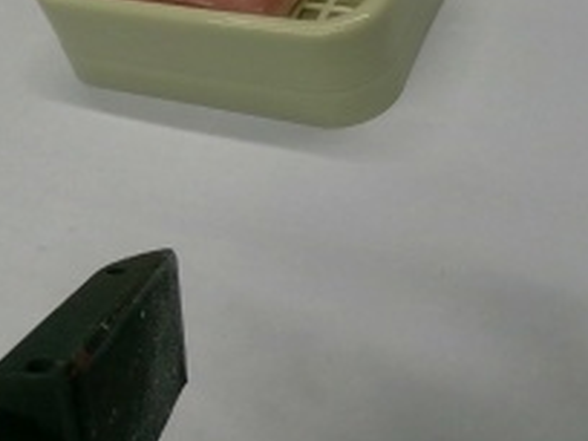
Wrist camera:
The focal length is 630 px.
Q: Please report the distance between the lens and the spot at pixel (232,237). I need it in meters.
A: 0.178 m
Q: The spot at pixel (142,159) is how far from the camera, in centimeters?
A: 20.3 cm
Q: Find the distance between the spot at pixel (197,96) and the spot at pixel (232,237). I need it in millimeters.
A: 56 mm
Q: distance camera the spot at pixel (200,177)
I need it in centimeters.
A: 19.3 cm
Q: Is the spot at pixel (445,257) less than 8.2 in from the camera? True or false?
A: true
